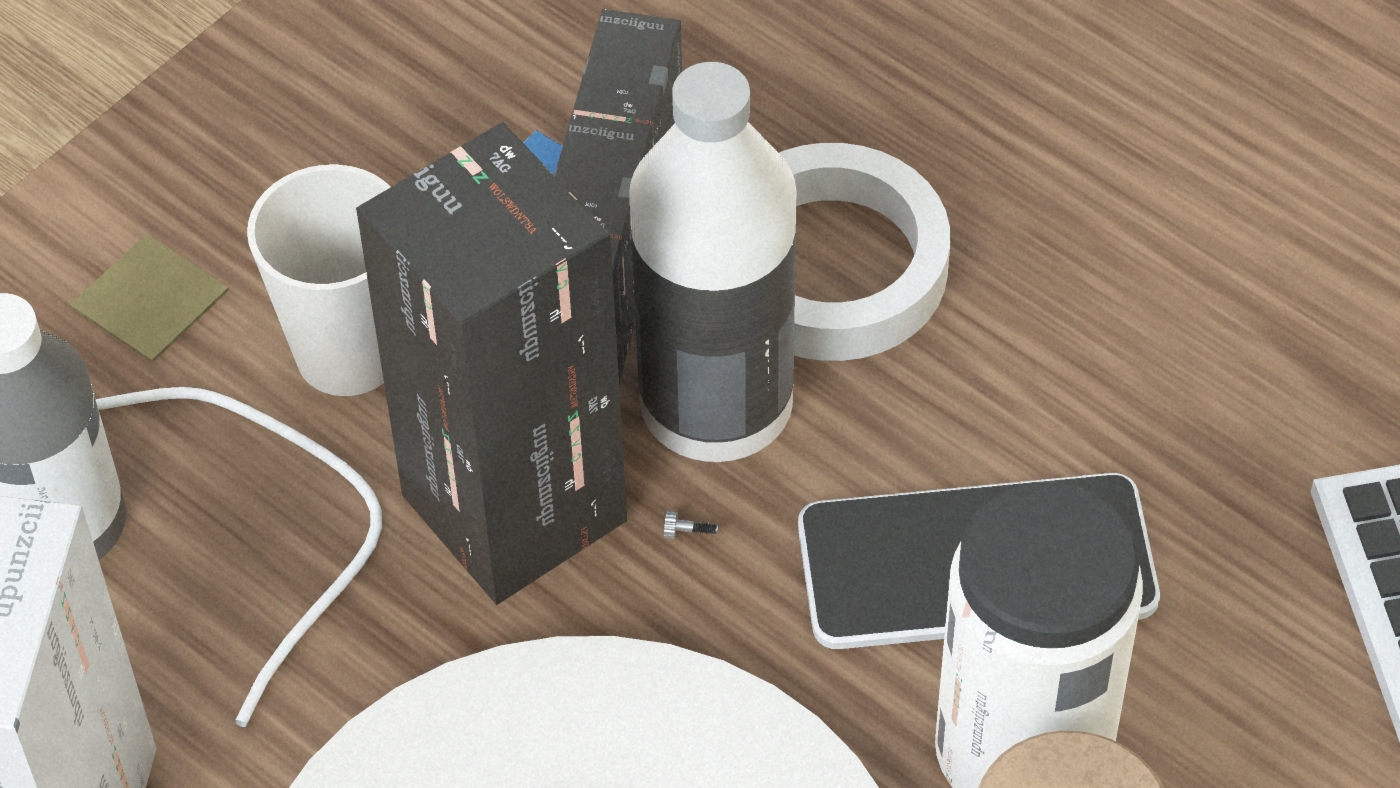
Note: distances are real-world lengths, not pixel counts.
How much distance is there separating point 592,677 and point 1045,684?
209 mm

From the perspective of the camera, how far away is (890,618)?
137.8 cm

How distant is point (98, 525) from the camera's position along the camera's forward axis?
1.393 m

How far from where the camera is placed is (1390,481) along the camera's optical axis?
1.403m

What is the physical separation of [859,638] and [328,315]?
261 millimetres

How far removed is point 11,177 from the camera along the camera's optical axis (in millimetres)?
2551

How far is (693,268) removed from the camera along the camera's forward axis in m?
1.322

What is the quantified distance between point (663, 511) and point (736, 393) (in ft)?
0.213

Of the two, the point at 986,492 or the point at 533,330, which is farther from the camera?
the point at 986,492

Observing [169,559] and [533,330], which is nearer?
[533,330]

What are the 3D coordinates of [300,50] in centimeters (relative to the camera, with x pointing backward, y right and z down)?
(-157.1, -18.9, -16.3)

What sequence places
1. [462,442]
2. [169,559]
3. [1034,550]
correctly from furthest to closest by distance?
1. [169,559]
2. [462,442]
3. [1034,550]

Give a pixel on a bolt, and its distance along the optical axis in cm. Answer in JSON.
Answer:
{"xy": [685, 526], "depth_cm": 140.6}

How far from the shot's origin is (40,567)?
1190 mm

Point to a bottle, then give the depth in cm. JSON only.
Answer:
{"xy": [714, 274], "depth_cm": 132.3}

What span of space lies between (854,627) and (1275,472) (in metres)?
0.201

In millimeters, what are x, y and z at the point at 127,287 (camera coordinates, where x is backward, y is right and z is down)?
(-1489, -257, -48)

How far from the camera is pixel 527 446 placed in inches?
51.97

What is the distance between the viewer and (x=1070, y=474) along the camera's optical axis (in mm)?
1428
